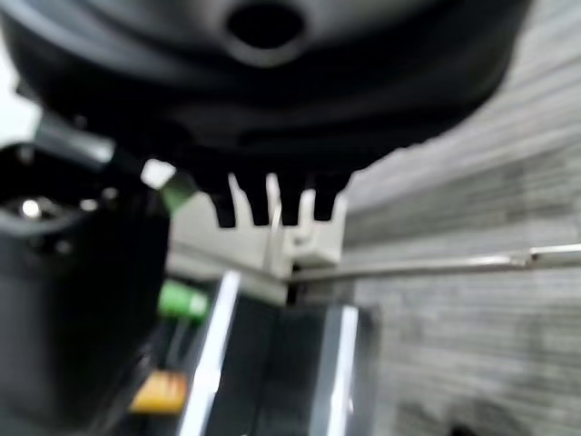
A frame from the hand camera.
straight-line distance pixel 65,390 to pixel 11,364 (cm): 3
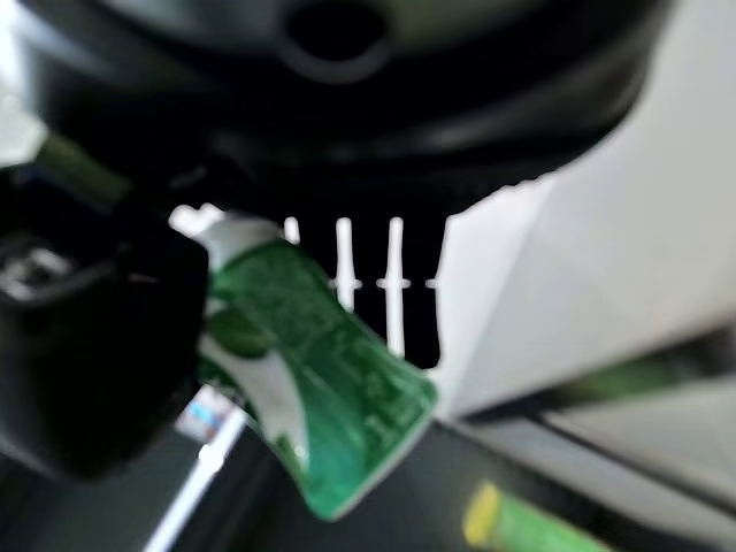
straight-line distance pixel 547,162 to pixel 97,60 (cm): 7
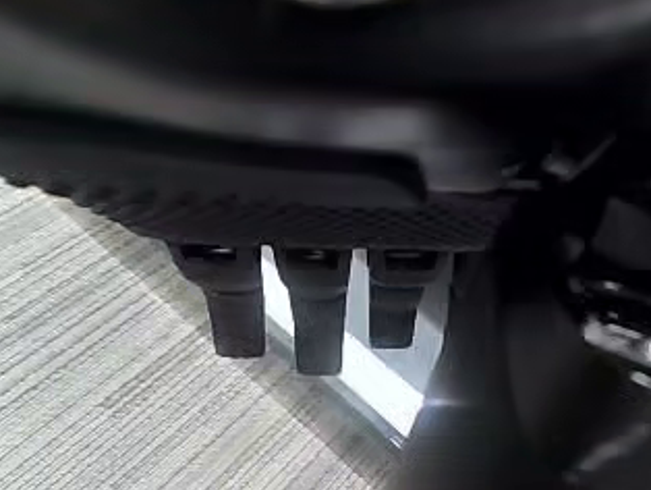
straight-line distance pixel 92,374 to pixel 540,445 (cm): 59
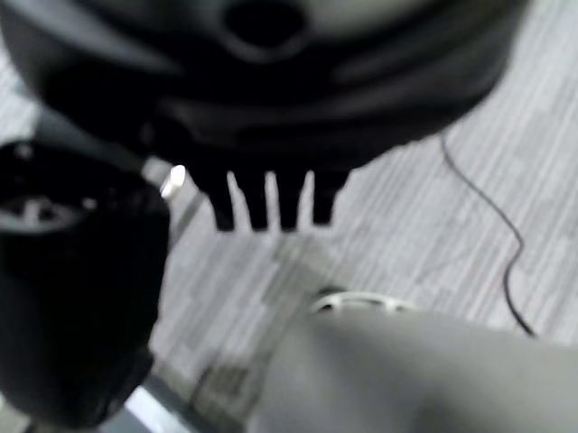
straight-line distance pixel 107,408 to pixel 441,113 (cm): 11
